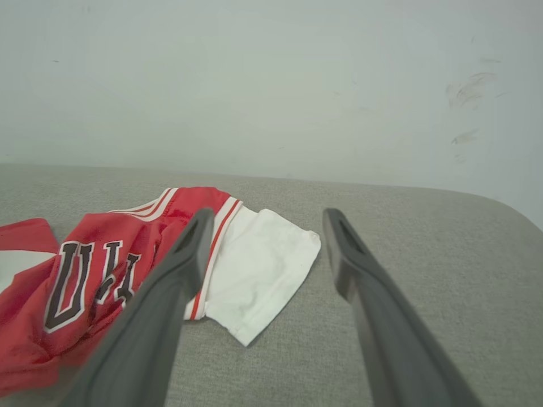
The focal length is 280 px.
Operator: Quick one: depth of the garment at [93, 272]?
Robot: I'd estimate 18.6 cm.
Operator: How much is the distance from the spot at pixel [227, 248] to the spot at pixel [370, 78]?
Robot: That's roughly 43.5 cm.
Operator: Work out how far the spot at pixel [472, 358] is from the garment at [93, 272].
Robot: Estimated: 28.0 cm.
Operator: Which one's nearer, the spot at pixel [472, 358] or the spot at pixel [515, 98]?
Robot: Looks like the spot at pixel [472, 358].
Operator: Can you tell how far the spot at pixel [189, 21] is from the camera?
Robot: The camera is 50.1 cm from the spot at pixel [189, 21].
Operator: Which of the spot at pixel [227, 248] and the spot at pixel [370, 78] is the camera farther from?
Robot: The spot at pixel [370, 78] sits farther back.
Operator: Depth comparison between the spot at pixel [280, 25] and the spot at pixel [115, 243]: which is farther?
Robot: The spot at pixel [280, 25] is further away.
